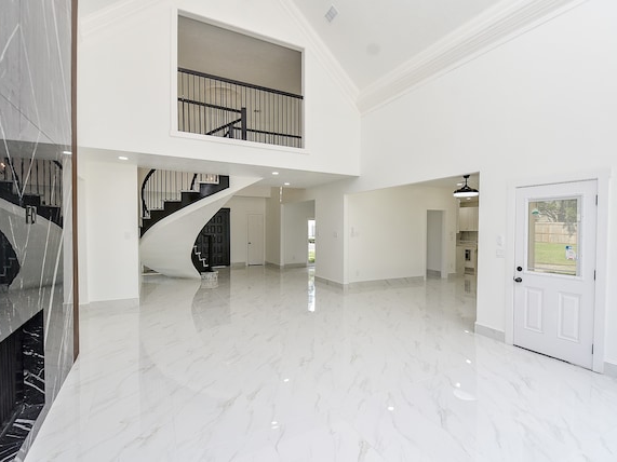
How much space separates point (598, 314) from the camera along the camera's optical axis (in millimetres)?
3341

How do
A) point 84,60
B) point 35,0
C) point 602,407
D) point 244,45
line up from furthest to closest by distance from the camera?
point 244,45 > point 84,60 > point 602,407 > point 35,0

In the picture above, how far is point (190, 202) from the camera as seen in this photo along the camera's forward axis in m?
6.58

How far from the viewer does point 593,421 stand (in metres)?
2.51

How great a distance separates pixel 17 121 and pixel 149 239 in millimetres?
5438

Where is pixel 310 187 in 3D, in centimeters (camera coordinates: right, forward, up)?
(6, 924, 130)

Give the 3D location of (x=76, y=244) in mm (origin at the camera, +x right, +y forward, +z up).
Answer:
(-2574, 3438, -149)

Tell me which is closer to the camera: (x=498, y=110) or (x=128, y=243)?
(x=498, y=110)

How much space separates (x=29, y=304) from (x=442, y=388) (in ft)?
11.5

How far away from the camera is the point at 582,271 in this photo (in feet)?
11.5

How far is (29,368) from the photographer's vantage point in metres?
2.33

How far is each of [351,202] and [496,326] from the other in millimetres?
4308

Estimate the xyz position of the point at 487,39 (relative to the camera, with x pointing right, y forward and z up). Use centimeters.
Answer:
(244, 428, 262)

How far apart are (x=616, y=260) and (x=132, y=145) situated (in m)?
6.27

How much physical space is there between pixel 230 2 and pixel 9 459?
22.3 ft

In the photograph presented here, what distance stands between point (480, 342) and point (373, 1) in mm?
5439

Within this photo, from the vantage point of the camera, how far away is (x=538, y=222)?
3.94 metres

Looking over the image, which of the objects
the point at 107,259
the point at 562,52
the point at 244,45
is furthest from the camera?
the point at 244,45

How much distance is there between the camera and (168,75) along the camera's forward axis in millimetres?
5003

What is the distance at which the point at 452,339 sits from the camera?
432 cm

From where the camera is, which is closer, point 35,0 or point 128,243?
point 35,0

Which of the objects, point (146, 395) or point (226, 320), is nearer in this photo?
point (146, 395)

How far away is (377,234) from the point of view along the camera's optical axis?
824cm
